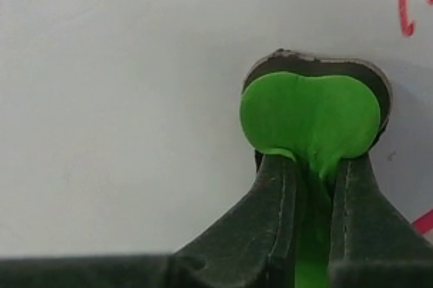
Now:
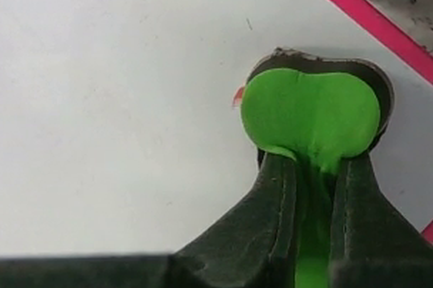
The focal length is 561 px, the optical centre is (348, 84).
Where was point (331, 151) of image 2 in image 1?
moved
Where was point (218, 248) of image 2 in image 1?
on the gripper
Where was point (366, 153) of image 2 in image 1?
on the gripper
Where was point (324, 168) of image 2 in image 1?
on the gripper
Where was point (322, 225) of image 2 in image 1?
on the gripper
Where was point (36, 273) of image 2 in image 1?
on the gripper
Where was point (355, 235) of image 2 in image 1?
on the gripper
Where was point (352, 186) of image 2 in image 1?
on the gripper
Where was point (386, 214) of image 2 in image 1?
on the gripper
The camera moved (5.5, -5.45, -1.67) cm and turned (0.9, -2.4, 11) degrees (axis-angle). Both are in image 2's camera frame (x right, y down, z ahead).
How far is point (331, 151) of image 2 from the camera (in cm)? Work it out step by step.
In image 1: it moved, so can't triangulate
Depth ~ 12.7 cm
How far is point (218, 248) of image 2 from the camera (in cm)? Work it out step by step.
In image 1: it moves with the camera, so can't triangulate
Depth ~ 7.8 cm
